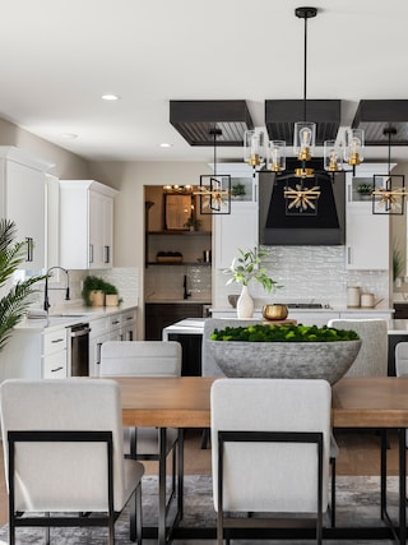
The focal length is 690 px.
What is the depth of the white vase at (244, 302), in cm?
598.4
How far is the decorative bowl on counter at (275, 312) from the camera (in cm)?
360.9
